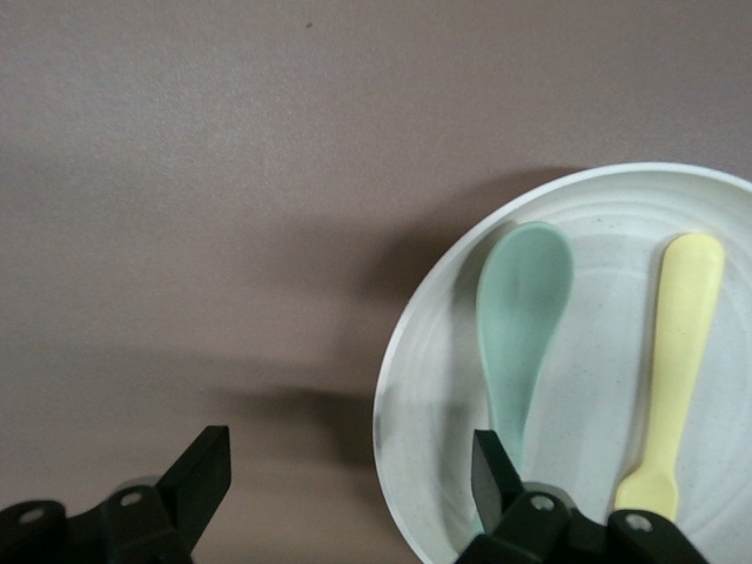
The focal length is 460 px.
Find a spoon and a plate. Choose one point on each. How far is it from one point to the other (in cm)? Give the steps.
Spoon: pixel (523, 307), depth ≈ 18.1 cm
Plate: pixel (588, 212), depth ≈ 18.5 cm
Offset in the image plane ≈ 4.8 cm
Depth offset = 18.5 - 18.1 = 0.4 cm
Straight-line distance = √(offset in the image plane² + depth offset²) = √(4.8² + 0.4²) = 4.8 cm
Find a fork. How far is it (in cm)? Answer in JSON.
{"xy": [679, 353], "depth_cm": 19.2}
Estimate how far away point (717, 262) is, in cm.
18.5
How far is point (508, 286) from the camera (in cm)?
17.9
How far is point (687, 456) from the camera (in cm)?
21.1
